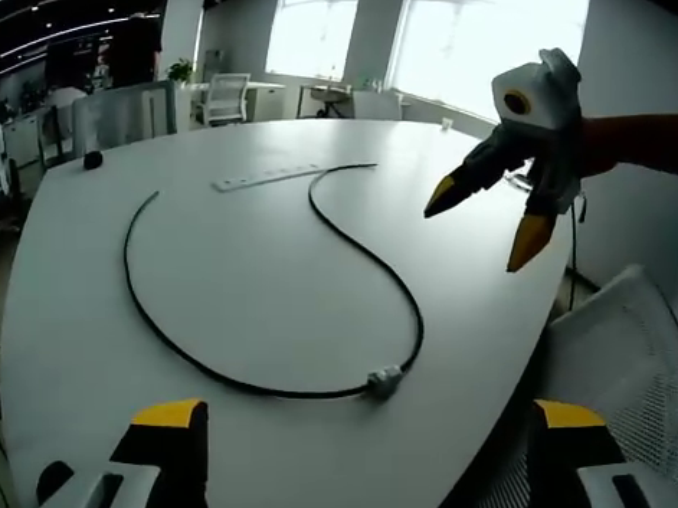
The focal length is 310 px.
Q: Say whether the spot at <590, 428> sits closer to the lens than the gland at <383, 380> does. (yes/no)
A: yes
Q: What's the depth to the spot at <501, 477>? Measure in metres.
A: approx. 0.180 m
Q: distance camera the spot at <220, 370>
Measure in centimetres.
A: approx. 24.8 cm
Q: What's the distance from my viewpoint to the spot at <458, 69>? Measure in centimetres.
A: approx. 227.6 cm
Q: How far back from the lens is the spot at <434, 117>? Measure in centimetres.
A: approx. 256.9 cm
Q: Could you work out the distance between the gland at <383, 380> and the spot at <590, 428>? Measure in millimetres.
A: approx. 196 mm
